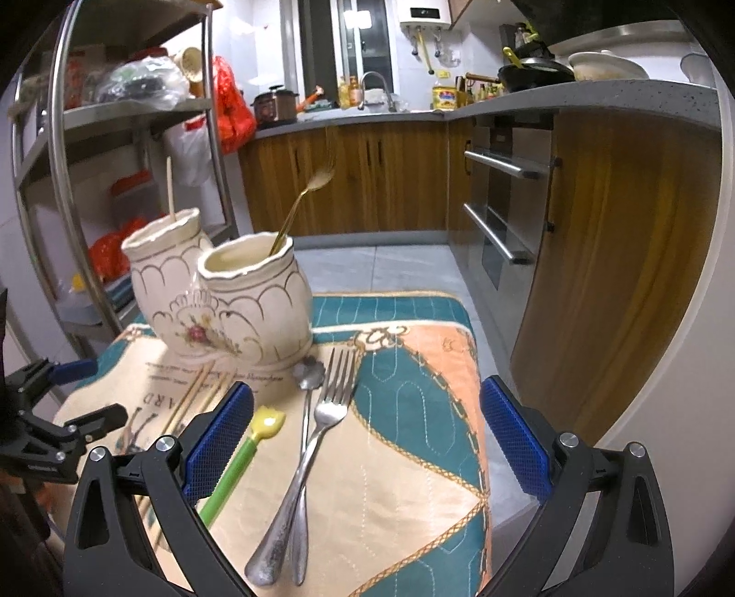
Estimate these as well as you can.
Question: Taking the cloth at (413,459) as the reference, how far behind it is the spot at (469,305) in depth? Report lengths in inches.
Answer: 38.6

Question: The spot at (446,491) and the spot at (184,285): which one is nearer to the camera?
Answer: spot at (446,491)

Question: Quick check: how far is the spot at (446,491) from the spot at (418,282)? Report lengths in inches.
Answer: 48.6

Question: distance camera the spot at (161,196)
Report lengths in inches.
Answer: 32.9

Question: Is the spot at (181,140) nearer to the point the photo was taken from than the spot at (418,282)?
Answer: Yes

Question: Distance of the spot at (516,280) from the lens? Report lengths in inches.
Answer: 26.2

